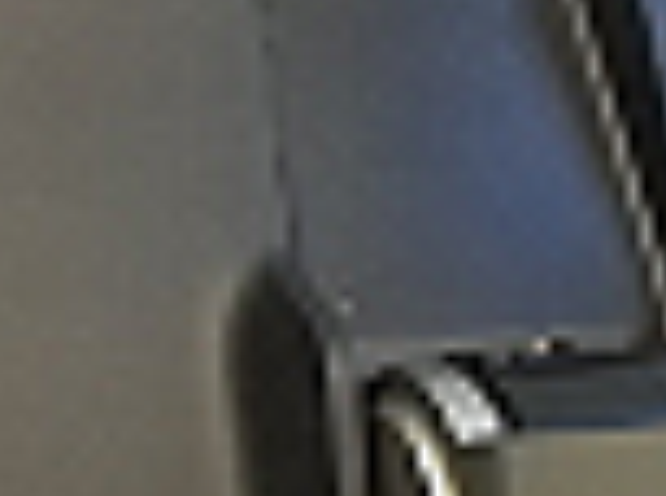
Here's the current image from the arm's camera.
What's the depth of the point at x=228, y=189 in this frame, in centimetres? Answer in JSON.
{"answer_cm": 45.2}
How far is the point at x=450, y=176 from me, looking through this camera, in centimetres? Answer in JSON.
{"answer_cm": 53.4}
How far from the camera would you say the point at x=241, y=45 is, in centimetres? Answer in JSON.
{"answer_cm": 47.5}
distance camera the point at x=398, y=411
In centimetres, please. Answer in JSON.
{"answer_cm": 38.7}
